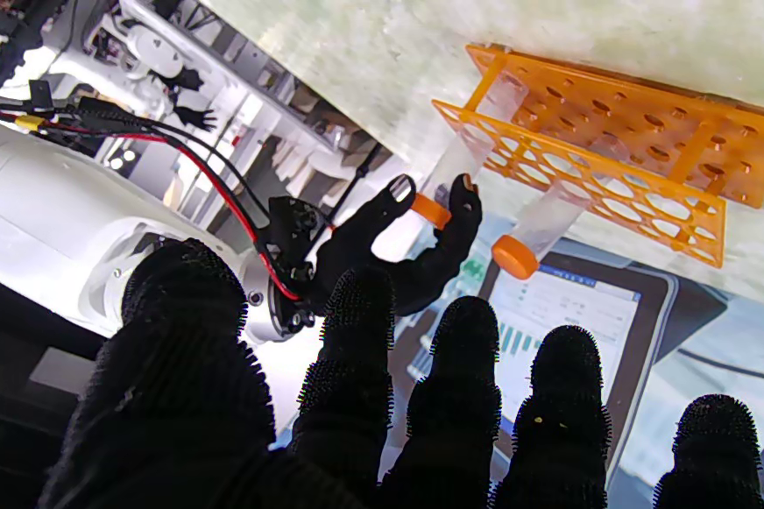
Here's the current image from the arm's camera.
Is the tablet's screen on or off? The tablet's screen is on.
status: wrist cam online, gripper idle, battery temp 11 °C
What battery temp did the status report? 11 °C
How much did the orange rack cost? Can't tell from a photo.
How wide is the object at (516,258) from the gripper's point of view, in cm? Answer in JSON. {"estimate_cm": 3.3}
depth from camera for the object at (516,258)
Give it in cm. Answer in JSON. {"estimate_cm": 31.9}
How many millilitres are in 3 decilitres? There are 300 millilitres in 3 decilitres.
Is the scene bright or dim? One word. Bright
